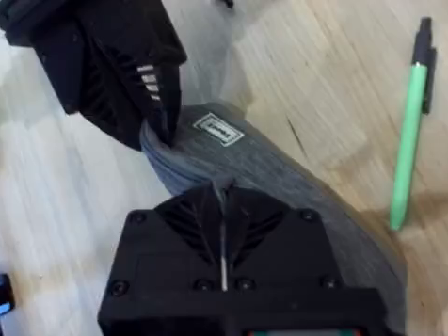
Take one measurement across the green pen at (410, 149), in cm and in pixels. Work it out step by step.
Physical size ≈ 14.5 cm
Edge pixels: (398, 228), (431, 20)
Size in pixels = √((431 − 398)² + (228 − 20)²) = 211 px
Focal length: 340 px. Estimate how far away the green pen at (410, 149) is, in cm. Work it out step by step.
Depth = focal length × physical size / size in pixels = 340 × 14.5 / 211 = 23.4 cm
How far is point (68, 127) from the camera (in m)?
0.405
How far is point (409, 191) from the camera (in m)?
0.237
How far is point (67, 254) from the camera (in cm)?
39.6
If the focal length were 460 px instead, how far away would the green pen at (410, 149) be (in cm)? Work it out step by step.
Depth = focal length × physical size / size in pixels = 460 × 14.5 / 211 = 31.6 cm
